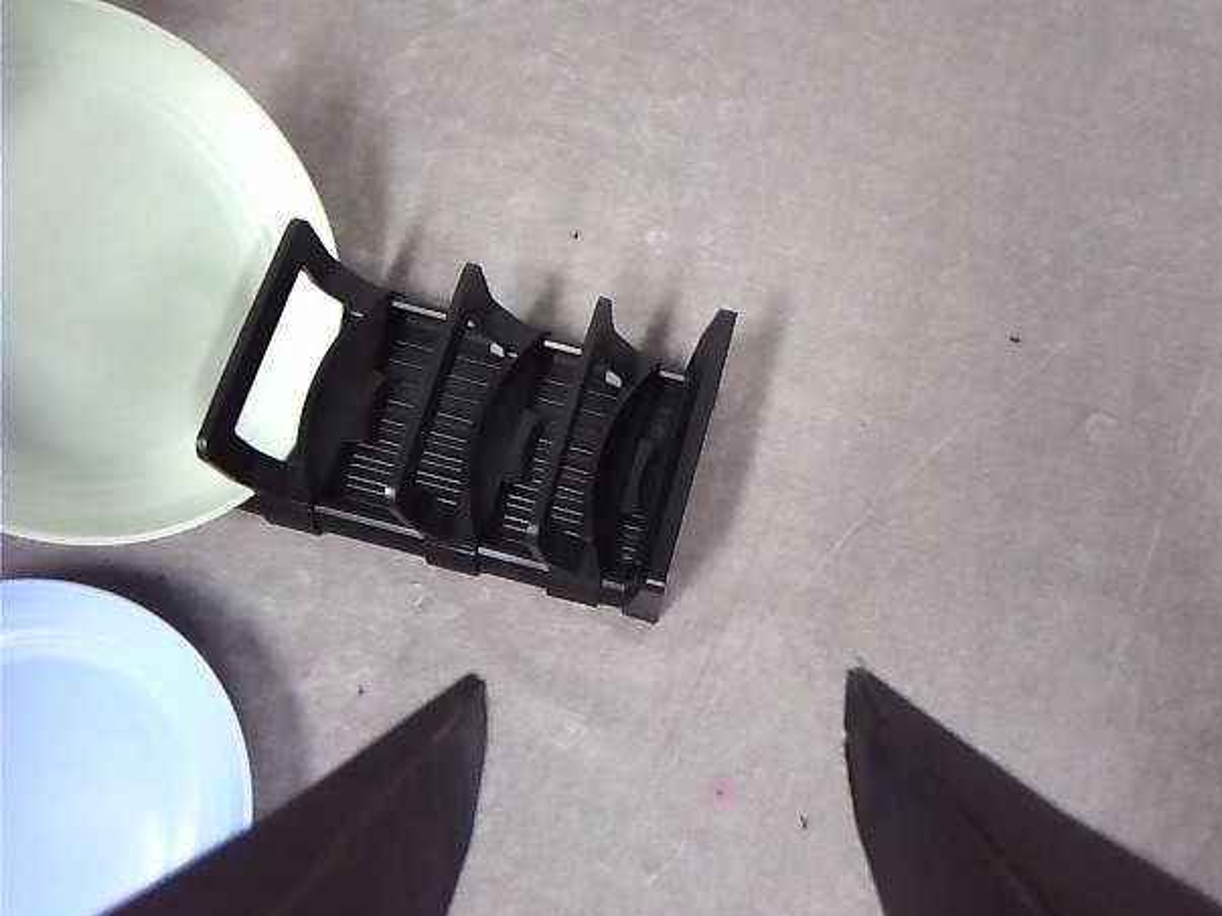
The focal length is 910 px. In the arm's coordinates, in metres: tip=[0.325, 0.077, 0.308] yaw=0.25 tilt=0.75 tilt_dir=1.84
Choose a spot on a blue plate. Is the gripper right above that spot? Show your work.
Blue plate: at (124, 754)
Where the gripper would land: (669, 799)
Gap right in the picture ≈ -0.219 m
Gap up in the picture ≈ 0.014 m
Picture right, in the arm's axes = (cos(yaw), sin(yaw)) = (cos(0.25), sin(0.25)) = (0.969, 0.247)
Picture up, in the arm's axes = (-sin(yaw), cos(yaw)) = (-0.247, 0.969)
Move = gap right × picture right + gap up × picture up = -0.219 × (0.969, 0.247) + 0.014 × (-0.247, 0.969) = (-0.216, -0.041) m
New position = tip + move = (0.325, 0.077) + (-0.216, -0.041) = (0.109, 0.036) m
Length of the move = √((-0.216)² + (-0.041)²) = 0.220 m
Lined up (within 0.02 m)? 0.220 ≥ 0.02, so no
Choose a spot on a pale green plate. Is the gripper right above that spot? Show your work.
Pale green plate: at (155, 187)
Where the gripper would land: (669, 799)
Gap right in the picture ≈ -0.214 m
Gap up in the picture ≈ 0.231 m
Picture right, in the arm's axes = (cos(yaw), sin(yaw)) = (cos(0.25), sin(0.25)) = (0.969, 0.247)
Picture up, in the arm's axes = (-sin(yaw), cos(yaw)) = (-0.247, 0.969)
Move = gap right × picture right + gap up × picture up = -0.214 × (0.969, 0.247) + 0.231 × (-0.247, 0.969) = (-0.264, 0.171) m
New position = tip + move = (0.325, 0.077) + (-0.264, 0.171) = (0.061, 0.248) m
Length of the move = √((-0.264)² + 0.171²) = 0.315 m
Lined up (within 0.02 m)? 0.315 ≥ 0.02, so no
